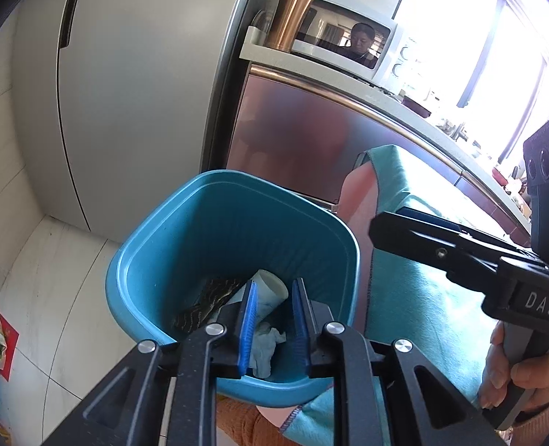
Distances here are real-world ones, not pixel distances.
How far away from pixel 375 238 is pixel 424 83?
3.428 ft

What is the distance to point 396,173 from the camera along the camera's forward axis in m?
0.31

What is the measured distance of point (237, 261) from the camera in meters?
0.30

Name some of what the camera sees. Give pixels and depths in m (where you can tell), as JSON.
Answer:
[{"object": "blue bin", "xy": [155, 247], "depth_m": 0.187}, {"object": "gold wrapper", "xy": [209, 301]}]

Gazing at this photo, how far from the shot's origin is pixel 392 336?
130 mm

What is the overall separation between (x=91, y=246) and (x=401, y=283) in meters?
1.05

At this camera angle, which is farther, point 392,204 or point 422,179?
point 422,179

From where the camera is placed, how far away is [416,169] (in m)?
0.33

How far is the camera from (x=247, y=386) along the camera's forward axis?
10.6cm

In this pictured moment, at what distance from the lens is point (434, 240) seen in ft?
0.27

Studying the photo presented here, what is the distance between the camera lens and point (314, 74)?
42.5 centimetres

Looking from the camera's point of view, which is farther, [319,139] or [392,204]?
[319,139]

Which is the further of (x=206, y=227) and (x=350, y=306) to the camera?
(x=206, y=227)

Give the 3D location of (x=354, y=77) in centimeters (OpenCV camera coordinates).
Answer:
(24.5, -45.1, 56.1)

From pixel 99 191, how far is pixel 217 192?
0.59 metres

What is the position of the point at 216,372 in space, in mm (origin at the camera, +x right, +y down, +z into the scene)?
(-20, 52, 64)

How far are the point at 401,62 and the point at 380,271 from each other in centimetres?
71.9

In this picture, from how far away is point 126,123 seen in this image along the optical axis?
16.51 inches
